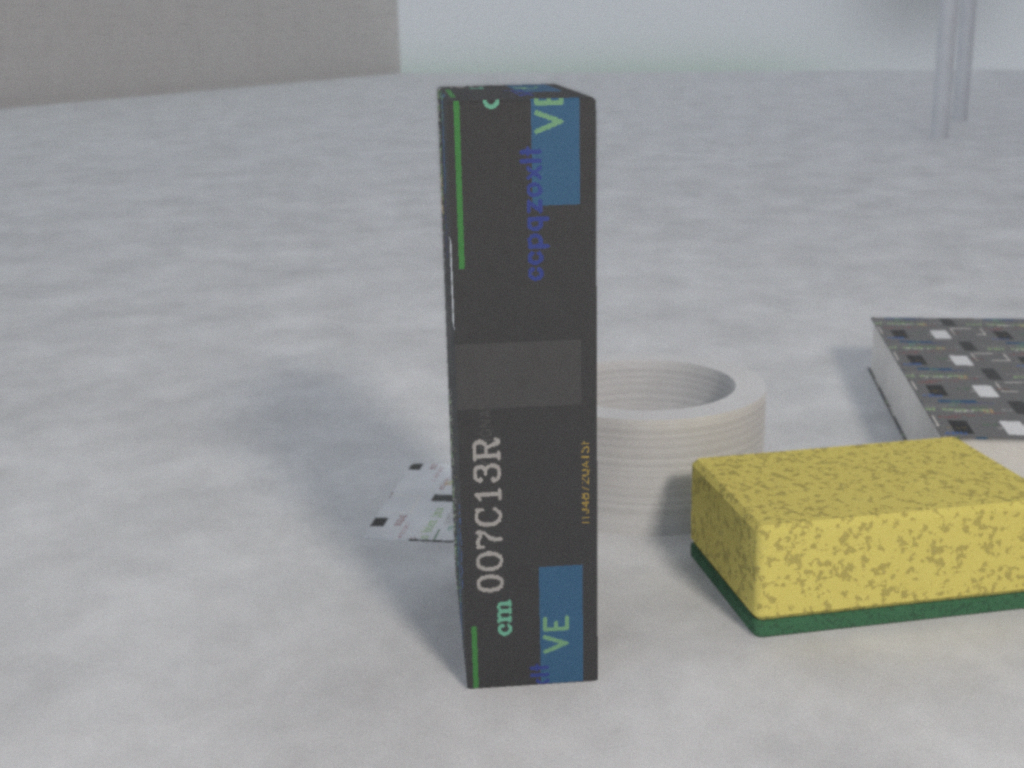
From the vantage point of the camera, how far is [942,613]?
1.351ft

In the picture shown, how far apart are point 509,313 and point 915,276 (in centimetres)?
69.1

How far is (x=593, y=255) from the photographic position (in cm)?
34.1

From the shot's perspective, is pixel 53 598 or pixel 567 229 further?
pixel 53 598

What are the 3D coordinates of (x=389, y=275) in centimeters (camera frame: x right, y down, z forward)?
(-10.0, -8.9, 100.7)

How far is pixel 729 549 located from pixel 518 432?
107 millimetres

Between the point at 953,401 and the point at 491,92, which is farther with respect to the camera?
the point at 953,401

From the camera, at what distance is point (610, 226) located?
1.224 m

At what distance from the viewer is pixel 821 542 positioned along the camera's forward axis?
15.59 inches

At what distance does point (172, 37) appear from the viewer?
407.8 cm

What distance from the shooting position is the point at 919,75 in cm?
418.0

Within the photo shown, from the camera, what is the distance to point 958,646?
394 mm

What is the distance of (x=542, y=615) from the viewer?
0.370 metres

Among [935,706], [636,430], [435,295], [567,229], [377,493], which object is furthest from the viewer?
[435,295]

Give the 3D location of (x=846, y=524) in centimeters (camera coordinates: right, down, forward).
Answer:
(10.8, 4.5, 39.6)

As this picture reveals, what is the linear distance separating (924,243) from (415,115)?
1.897m

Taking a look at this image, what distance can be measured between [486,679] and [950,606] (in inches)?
6.27
